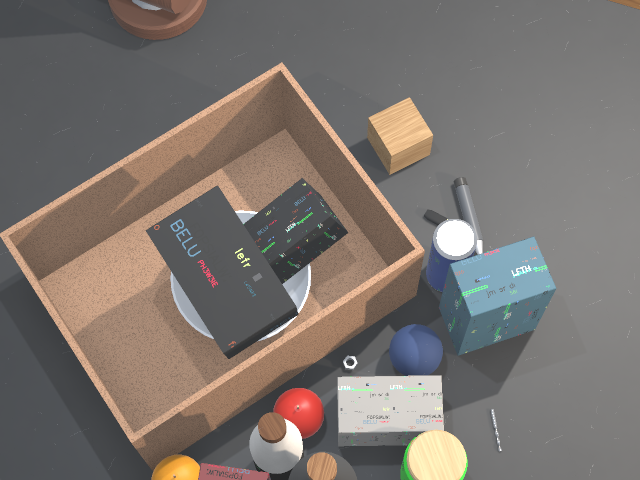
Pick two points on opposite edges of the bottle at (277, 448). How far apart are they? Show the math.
Actual size: about 6.1 cm
Endpoints: (253, 432), (297, 461)
Size in the image = sqrt((297 - 253)^2 + (461 - 432)^2) = 53 px
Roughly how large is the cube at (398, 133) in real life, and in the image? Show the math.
Actual size: about 8.0 cm
Endpoints: (386, 109), (413, 162)
Size in the image = sqrt((413 - 386)^2 + (162 - 109)^2) = 59 px
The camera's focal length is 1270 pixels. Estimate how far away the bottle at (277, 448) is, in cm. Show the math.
Distance from the camera = focal length * actual size / size in the image = 1270 * 6.1 / 53 = 146.2 cm
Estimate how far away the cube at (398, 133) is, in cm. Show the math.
Distance from the camera = focal length * actual size / size in the image = 1270 * 8.0 / 59 = 172.2 cm
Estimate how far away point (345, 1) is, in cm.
179.0
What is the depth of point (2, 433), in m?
1.581
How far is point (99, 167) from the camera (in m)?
1.705
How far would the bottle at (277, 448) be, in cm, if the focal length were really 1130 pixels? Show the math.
Distance from the camera = focal length * actual size / size in the image = 1130 * 6.1 / 53 = 130.1 cm
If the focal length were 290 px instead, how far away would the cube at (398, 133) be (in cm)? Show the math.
Distance from the camera = focal length * actual size / size in the image = 290 * 8.0 / 59 = 39.3 cm
